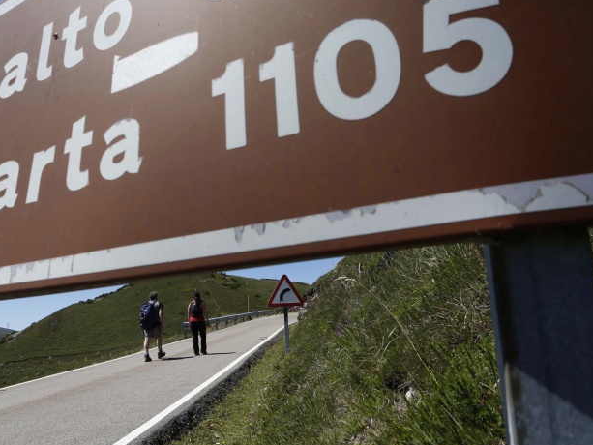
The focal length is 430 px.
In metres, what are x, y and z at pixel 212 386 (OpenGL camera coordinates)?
(-1.41, -2.72, -7.09)

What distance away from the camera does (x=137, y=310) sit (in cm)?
6749

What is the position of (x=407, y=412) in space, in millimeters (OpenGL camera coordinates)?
(541, -930, -2146)

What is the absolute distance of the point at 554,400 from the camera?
662 mm

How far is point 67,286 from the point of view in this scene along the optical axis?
105 cm

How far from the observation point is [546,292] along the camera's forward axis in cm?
69

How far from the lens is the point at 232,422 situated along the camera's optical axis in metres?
5.14

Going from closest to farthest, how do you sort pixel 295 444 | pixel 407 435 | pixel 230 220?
pixel 230 220 → pixel 407 435 → pixel 295 444

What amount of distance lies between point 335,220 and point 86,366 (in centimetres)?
1441

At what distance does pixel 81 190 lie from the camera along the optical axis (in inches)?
43.8

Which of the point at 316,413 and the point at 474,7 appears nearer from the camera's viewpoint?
the point at 474,7

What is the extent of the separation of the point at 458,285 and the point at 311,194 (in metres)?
2.36

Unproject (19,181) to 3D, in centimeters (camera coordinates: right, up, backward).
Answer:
(-84, 12, -125)

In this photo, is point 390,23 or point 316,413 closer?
point 390,23

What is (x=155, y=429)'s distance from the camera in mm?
4815

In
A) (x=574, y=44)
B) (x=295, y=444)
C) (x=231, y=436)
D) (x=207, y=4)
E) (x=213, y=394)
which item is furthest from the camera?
(x=213, y=394)

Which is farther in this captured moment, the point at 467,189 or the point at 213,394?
the point at 213,394

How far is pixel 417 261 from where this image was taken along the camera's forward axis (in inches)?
151

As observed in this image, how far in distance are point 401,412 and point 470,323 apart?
67 cm

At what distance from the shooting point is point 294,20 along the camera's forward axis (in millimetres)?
922

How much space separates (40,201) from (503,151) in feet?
3.81

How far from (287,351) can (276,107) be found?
808 centimetres

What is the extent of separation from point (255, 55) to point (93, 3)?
72 centimetres
